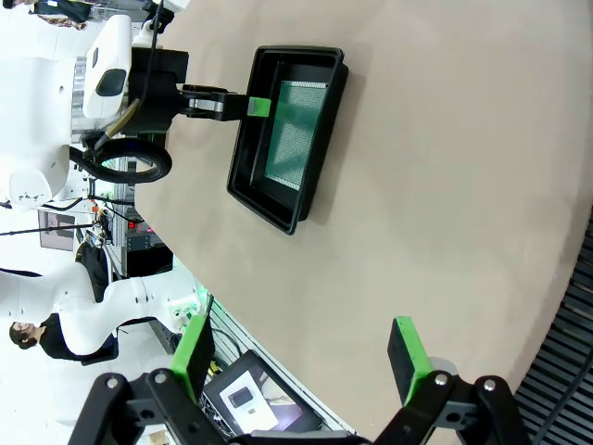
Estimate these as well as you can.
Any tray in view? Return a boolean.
True
